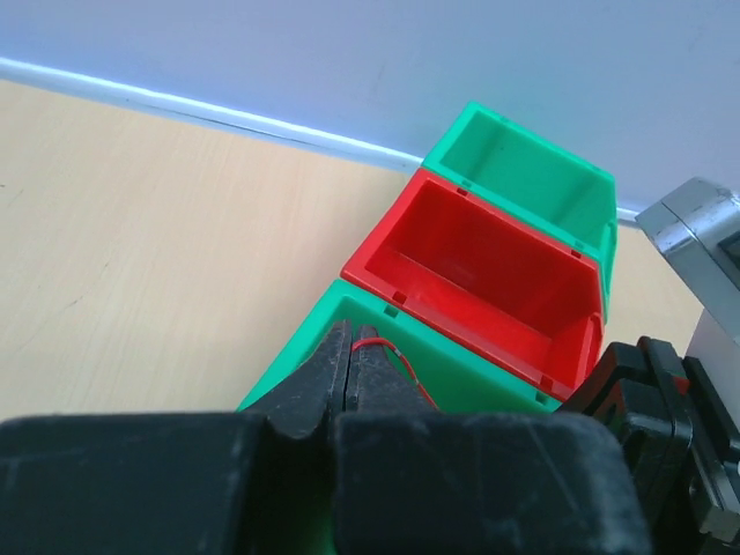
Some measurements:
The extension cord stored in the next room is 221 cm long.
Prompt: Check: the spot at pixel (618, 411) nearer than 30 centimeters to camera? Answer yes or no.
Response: Yes.

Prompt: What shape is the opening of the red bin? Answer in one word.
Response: Rectangular

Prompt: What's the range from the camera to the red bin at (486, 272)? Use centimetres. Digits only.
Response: 34.1

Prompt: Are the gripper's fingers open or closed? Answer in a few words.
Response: Closed, with the fingertips together

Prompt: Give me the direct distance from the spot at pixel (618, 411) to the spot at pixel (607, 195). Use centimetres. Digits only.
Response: 30.4

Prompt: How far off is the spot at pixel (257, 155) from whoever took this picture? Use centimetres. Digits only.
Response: 39.8

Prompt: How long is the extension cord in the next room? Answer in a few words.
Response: 221 cm

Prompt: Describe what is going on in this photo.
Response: A black gripper is over a row of green and red plastic bins on a light wooden surface, with a thin red wire or cord at its fingertips. A pale wall runs along the back. Black and grey mechanical parts can be seen on the right.

